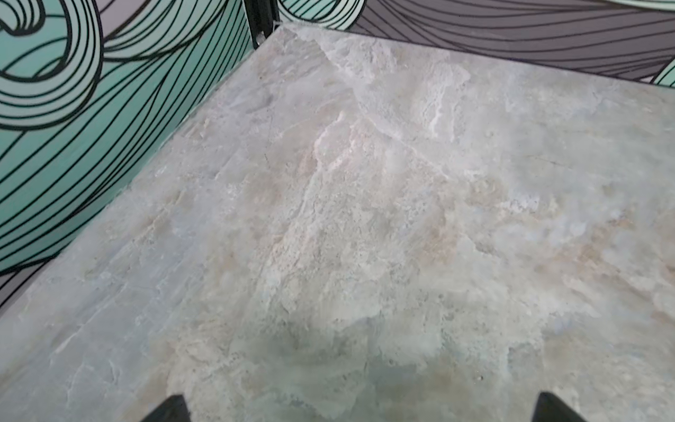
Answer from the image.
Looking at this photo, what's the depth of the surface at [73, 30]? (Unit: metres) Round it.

0.26

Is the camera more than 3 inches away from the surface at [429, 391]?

yes

